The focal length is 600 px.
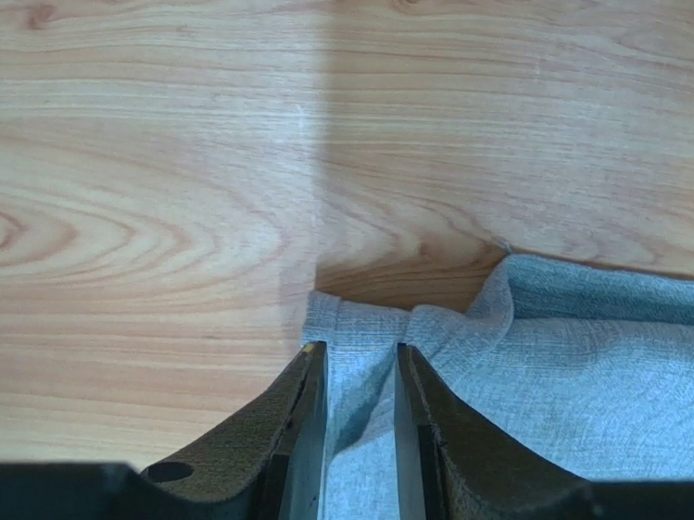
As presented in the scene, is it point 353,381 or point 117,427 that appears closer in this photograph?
point 353,381

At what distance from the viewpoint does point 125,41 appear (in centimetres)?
16.5

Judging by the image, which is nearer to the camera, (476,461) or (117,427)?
(476,461)

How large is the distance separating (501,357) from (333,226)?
68 millimetres

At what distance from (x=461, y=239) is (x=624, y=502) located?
15.9 centimetres

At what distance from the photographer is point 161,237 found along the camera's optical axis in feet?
0.638

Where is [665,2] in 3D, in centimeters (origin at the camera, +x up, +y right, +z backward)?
(6.5, 8.1, -15.2)

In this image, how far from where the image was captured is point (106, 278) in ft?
0.667

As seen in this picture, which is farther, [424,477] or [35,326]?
[35,326]

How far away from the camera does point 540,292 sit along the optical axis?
0.193 meters

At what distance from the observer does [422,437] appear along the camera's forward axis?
0.309 feet

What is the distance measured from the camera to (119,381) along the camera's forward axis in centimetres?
22.7

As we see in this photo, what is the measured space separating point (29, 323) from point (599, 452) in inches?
8.17

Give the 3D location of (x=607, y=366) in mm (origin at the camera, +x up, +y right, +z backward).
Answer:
(-35, 84, -190)

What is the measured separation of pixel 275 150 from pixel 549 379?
11.4 cm

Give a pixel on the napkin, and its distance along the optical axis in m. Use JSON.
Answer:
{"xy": [669, 388], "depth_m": 0.192}

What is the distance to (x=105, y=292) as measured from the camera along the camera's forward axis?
0.678 feet

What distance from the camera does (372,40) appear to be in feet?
0.528
